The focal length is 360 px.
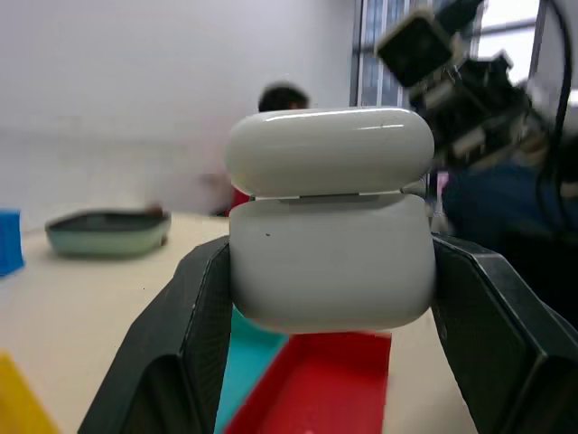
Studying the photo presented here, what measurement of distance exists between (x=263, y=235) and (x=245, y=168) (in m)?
0.017

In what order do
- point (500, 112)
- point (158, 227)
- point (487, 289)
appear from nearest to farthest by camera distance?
point (487, 289), point (500, 112), point (158, 227)

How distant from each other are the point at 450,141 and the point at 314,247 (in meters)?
0.187

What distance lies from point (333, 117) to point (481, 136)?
0.182 m

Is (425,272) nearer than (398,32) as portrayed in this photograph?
Yes

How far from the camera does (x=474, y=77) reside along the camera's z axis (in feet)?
0.742

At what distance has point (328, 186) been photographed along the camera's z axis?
0.087 meters

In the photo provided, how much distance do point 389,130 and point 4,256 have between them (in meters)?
0.584

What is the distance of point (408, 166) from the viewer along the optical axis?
84 mm

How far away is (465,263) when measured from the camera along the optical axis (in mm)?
75

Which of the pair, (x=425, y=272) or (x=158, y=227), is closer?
(x=425, y=272)

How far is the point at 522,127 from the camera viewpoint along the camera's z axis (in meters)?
0.222

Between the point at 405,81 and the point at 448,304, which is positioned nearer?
the point at 448,304

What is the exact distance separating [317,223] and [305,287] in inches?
0.62

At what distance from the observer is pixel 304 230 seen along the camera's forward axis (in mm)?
87

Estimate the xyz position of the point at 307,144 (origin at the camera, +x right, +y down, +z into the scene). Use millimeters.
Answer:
(4, -17, 83)

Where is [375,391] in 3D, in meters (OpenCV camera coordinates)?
(0.067, 0.134, 0.272)

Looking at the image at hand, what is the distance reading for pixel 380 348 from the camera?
303 millimetres

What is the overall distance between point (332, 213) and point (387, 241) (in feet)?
0.049

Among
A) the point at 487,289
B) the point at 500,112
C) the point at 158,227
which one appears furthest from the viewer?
the point at 158,227

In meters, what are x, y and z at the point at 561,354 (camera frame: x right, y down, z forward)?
(0.044, 0.022, 0.056)

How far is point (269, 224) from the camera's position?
0.088m

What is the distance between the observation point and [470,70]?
8.97 inches
